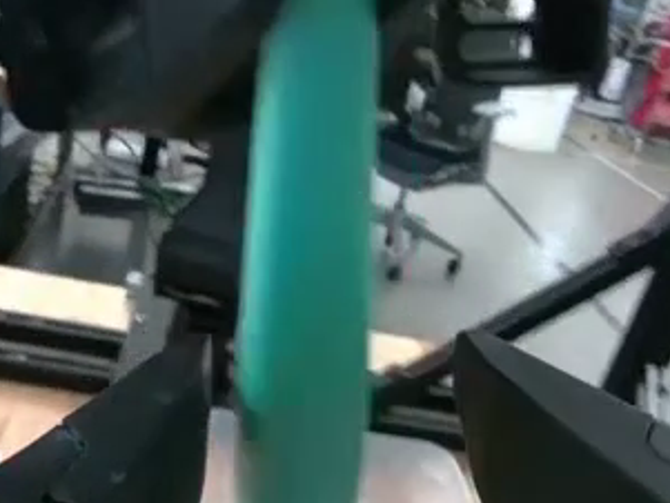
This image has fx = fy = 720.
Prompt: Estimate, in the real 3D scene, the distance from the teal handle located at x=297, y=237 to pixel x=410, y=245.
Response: 346 cm or so.

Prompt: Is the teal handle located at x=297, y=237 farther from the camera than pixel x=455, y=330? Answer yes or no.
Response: No.

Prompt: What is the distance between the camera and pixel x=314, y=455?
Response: 10 cm from the camera.

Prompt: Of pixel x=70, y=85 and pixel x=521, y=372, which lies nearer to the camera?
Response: The nearer one is pixel x=521, y=372.

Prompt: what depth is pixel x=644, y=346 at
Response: It's roughly 62 cm from the lens.

